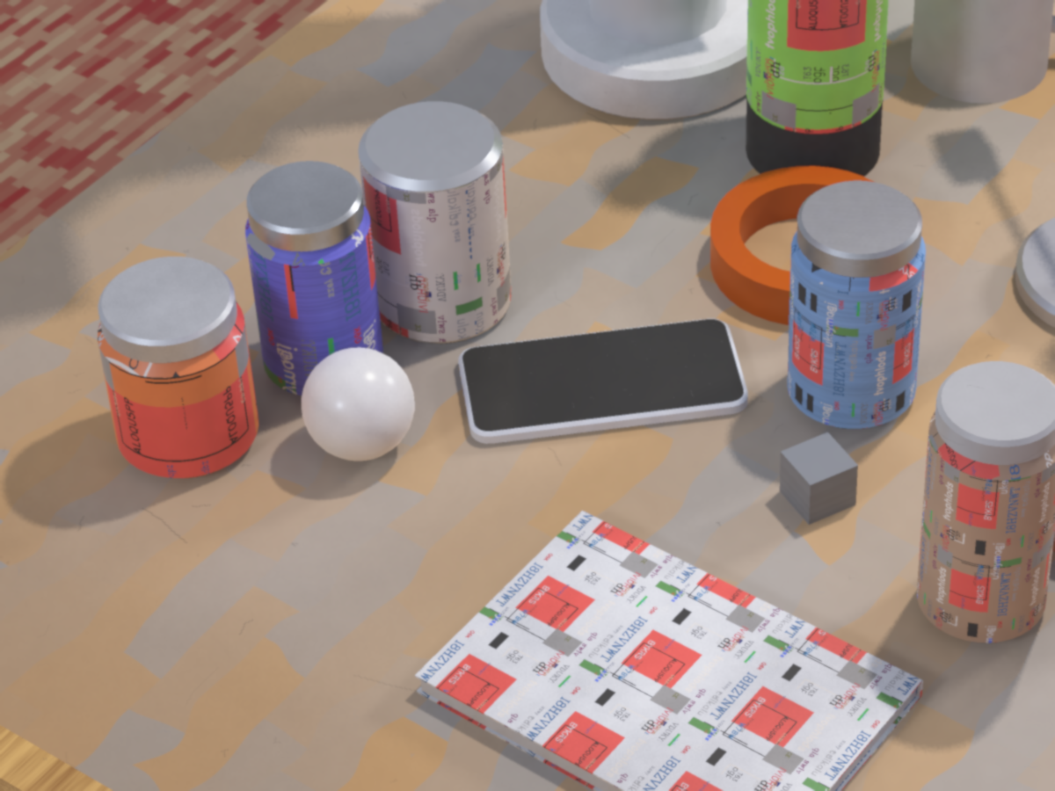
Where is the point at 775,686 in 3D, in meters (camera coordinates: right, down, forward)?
(0.114, 0.133, 1.317)

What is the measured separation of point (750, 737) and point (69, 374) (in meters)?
0.437

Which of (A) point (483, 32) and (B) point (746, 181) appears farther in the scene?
(A) point (483, 32)

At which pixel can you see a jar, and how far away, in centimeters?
(855,304), 139.4 centimeters

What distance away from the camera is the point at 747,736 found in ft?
4.251

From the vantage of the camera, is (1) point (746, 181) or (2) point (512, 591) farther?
(1) point (746, 181)

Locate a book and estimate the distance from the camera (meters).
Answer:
(663,676), 1.324 meters

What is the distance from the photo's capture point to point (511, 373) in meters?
1.487

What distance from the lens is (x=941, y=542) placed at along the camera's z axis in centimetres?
131.1

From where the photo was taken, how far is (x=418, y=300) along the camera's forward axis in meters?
1.495

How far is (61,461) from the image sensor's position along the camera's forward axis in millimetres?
1464

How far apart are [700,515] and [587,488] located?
0.059 meters

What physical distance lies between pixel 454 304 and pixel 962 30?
0.349 meters

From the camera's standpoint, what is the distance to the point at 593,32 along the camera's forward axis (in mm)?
1661

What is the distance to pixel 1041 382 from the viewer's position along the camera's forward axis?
50.55 inches

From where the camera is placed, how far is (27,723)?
133.4cm

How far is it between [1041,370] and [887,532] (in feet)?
0.476

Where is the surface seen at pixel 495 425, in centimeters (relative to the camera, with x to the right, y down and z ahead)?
(-1.6, 1.5, 145.8)

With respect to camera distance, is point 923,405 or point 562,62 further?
point 562,62
